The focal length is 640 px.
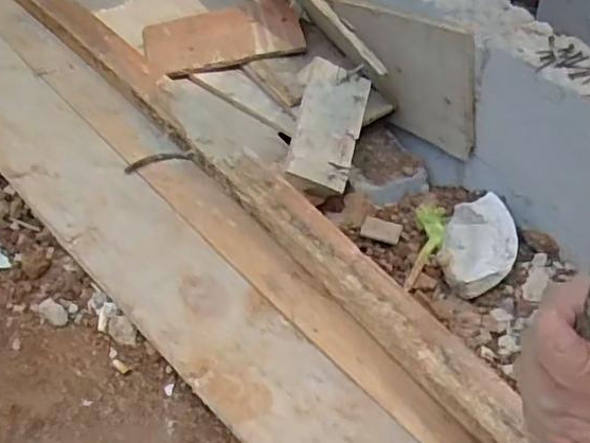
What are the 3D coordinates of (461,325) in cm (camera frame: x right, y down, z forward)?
(22.0, 13.8, 84.4)

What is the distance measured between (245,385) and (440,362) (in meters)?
0.220

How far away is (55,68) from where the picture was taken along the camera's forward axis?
1051 mm

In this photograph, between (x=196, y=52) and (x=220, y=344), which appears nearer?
(x=220, y=344)

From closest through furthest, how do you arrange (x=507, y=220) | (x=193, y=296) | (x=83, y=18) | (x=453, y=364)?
(x=453, y=364) → (x=193, y=296) → (x=507, y=220) → (x=83, y=18)

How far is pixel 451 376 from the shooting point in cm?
70.5

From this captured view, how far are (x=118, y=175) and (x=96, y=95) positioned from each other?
182 mm

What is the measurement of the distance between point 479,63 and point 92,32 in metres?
0.609

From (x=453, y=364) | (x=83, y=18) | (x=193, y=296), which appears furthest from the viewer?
(x=83, y=18)

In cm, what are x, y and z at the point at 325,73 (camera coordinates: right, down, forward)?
(4.4, -21.3, 92.3)

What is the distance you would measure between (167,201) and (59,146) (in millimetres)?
184

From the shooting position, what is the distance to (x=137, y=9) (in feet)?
3.828

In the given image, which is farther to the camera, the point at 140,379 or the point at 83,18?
the point at 83,18

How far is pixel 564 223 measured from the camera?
89.7 centimetres

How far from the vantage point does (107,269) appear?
790mm

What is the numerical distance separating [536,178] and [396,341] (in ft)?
1.154

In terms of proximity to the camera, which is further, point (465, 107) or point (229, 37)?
point (229, 37)

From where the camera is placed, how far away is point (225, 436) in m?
0.707

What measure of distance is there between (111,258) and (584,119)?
0.612 meters

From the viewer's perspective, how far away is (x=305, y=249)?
825 mm

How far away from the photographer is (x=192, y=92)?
3.321 feet

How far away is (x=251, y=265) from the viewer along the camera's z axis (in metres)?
0.854

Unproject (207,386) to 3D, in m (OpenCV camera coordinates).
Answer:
(-0.097, 0.182, 0.712)
